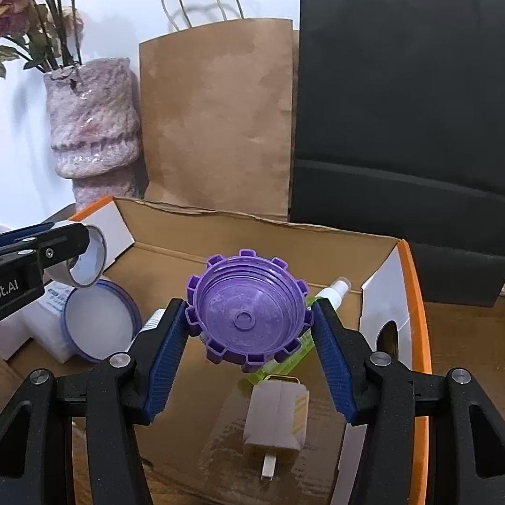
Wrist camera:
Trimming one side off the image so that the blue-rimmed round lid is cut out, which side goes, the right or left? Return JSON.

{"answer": "left"}

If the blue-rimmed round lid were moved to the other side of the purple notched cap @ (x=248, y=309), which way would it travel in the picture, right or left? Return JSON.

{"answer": "right"}

